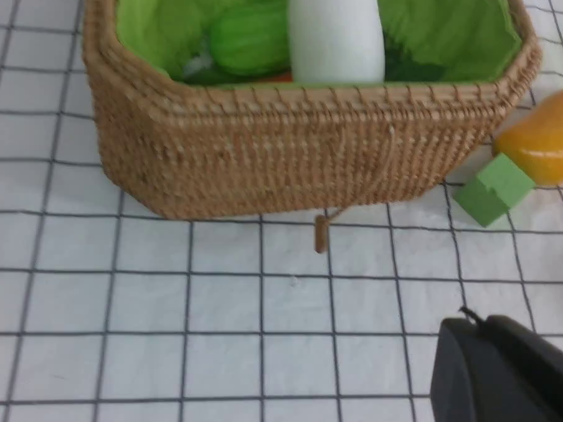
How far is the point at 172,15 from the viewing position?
14.78 inches

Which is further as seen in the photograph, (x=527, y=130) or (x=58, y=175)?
(x=527, y=130)

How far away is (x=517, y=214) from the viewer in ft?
1.432

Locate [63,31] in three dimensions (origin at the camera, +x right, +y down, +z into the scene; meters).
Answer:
(-0.171, -0.141, 0.437)

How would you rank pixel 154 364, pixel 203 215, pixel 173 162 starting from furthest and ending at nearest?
pixel 203 215
pixel 154 364
pixel 173 162

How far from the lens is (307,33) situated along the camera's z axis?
0.336 metres

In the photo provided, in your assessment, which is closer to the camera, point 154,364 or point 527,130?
point 154,364

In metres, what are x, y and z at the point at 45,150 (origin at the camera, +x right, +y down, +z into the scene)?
(-0.164, -0.042, 0.387)

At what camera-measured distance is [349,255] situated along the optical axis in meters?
0.394

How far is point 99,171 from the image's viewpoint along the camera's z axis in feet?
1.272

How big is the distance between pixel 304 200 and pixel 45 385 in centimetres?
19.4

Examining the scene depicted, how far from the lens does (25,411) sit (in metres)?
0.311

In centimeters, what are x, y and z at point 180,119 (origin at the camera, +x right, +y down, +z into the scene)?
(-5.0, -4.5, 27.6)

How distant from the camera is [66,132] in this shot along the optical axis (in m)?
0.397

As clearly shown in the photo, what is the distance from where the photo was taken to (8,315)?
0.333m

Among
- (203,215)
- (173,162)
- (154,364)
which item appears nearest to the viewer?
(173,162)

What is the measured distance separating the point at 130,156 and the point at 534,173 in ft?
0.944

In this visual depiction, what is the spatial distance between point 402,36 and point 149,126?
23.1 centimetres

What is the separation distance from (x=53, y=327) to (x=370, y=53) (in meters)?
0.250

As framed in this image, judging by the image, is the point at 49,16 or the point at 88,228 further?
the point at 49,16

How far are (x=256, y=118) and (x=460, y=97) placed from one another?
117 mm

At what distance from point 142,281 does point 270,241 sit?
0.090 m

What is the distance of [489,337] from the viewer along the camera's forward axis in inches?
4.09
